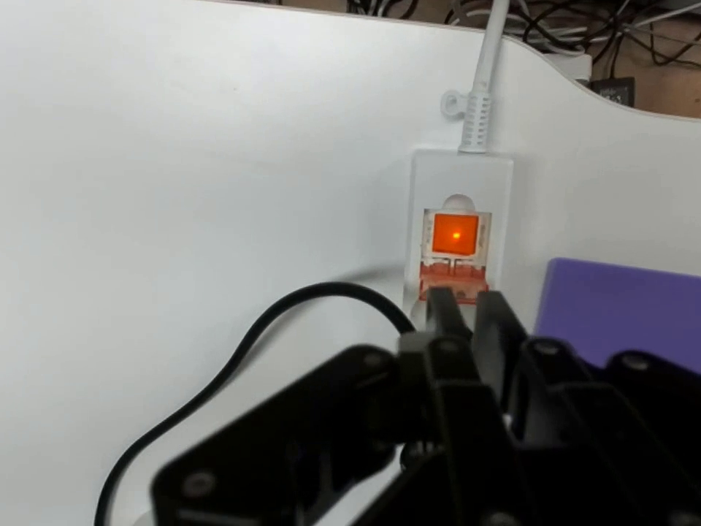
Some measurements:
In the actual world, pixel (513, 396) is how far from pixel (291, 386) in metres? 0.058 m
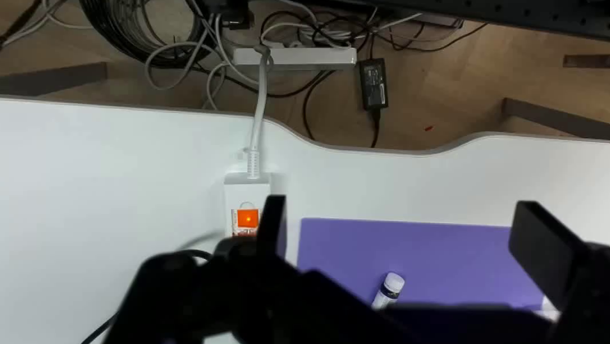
In the actual world, the worktop at (98, 187) is how far from the purple sheet at (458, 254) in metres? 0.420 m
